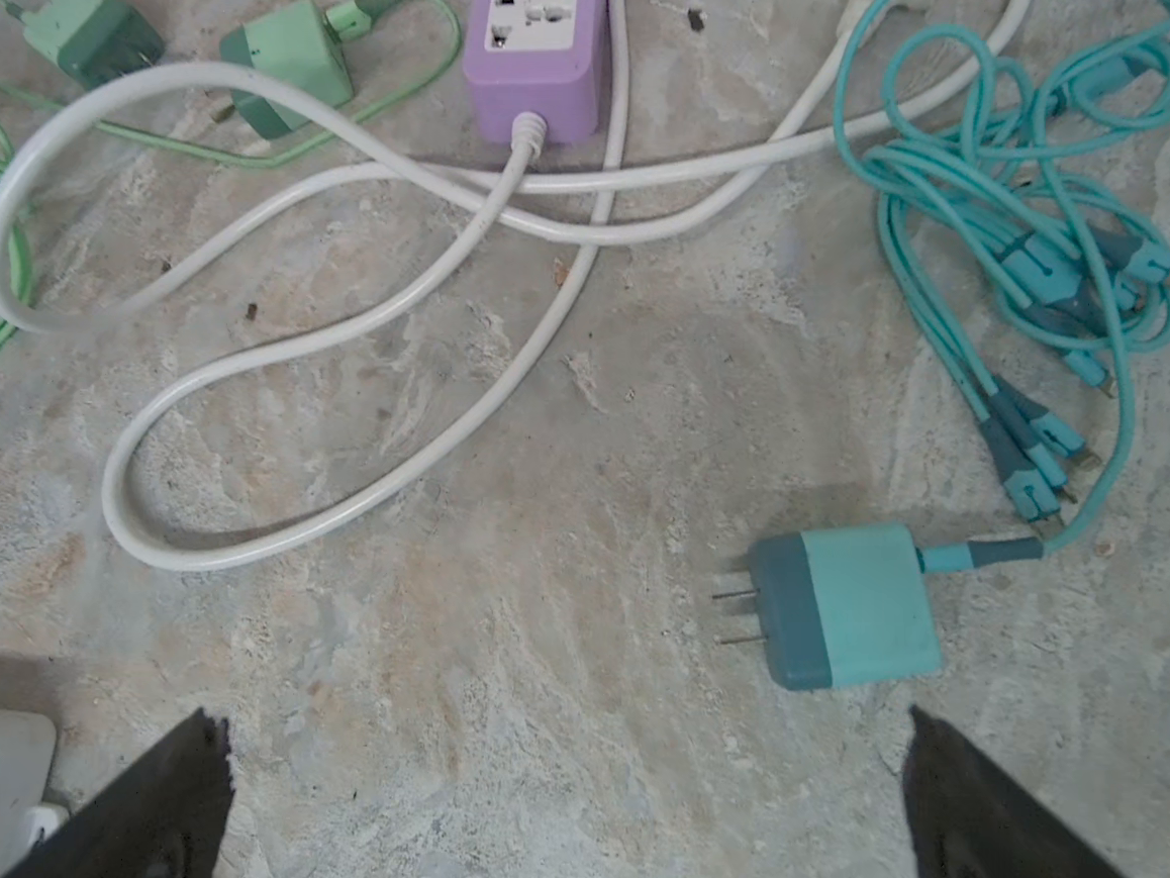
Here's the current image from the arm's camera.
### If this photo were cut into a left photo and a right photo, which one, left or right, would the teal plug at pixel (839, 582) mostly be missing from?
Left

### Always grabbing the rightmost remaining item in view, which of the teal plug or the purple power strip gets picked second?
The purple power strip

